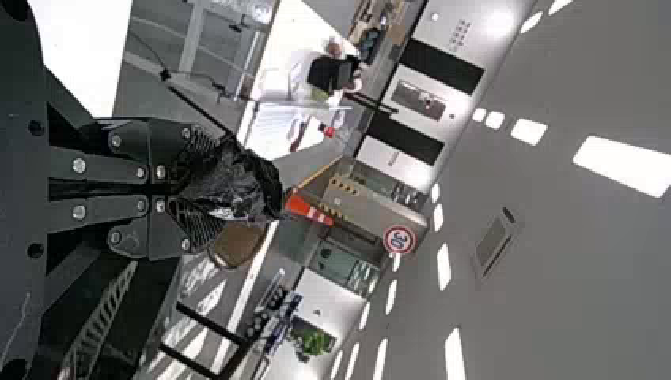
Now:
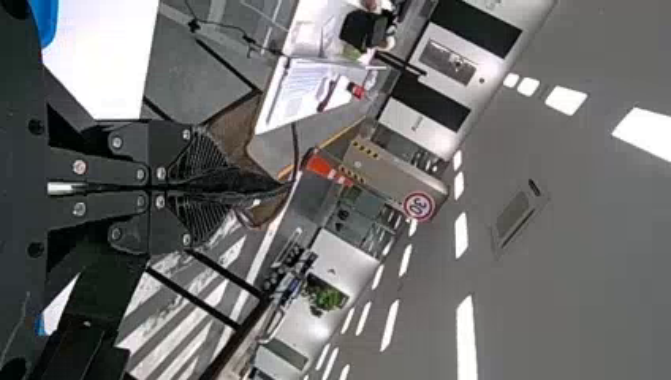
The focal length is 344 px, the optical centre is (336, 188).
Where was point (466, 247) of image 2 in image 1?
[449, 278]
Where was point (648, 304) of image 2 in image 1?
[624, 324]
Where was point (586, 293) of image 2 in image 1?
[566, 317]
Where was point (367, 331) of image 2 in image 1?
[357, 374]
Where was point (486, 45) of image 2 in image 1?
[452, 83]
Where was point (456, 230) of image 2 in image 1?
[439, 261]
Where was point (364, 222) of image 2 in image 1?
[348, 259]
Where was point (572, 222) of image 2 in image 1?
[546, 247]
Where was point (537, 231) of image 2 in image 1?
[515, 258]
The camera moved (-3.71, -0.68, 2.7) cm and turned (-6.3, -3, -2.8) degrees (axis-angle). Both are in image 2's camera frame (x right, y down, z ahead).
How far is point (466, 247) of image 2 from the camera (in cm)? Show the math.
Same point in image 1: (449, 278)
Lens distortion: small
Without the rotation = (449, 278) rotated by (6.3, 3, 2.8) degrees = (463, 246)
Shift in x = 463 - 466 = -3 px, too small to triangulate
Depth ≈ 513.2 cm
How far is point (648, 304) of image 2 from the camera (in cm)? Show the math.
Same point in image 1: (624, 324)
Lens distortion: small
Without the rotation = (624, 324) rotated by (6.3, 3, 2.8) degrees = (637, 301)
Shift in x = 637 - 648 = -11 px
Pixels from centre = 637 - 336 = 301 px
Depth = (focal length · move right - pixels from centre · move ahead) / shift = (344 · (-3.71) - 301 · 2.7) / (-11) = (-1276.24 - 812.7) / (-11) = -2088.94 / (-11) = 189.9 cm
